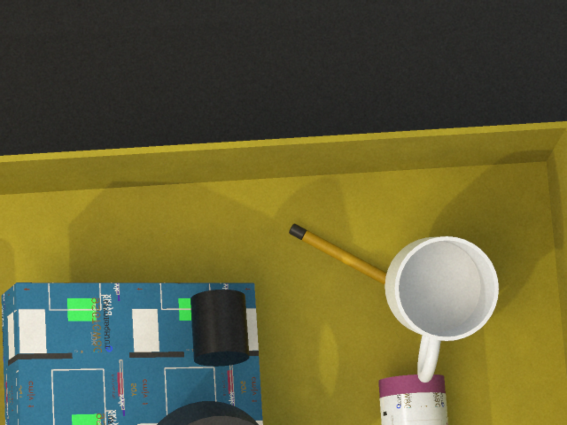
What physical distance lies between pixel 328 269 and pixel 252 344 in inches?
4.33

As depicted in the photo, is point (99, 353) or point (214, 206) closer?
point (99, 353)

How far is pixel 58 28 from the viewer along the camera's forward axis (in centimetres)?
162.0

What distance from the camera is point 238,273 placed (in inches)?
61.88

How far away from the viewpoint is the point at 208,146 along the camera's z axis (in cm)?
147.4

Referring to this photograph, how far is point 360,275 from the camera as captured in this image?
5.155ft

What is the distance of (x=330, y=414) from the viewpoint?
5.075 ft

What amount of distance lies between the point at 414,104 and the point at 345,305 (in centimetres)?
18.9

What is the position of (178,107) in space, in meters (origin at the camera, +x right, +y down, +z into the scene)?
(-0.092, -0.092, 1.605)

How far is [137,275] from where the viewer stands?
1571mm

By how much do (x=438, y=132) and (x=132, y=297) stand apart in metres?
0.280

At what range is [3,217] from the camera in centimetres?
158.2

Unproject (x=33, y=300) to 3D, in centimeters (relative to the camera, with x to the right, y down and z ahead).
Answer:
(-19.8, 7.0, 144.9)

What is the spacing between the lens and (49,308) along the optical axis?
1.452m

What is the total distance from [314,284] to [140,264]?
5.94 inches

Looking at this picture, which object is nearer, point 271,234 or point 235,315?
point 235,315
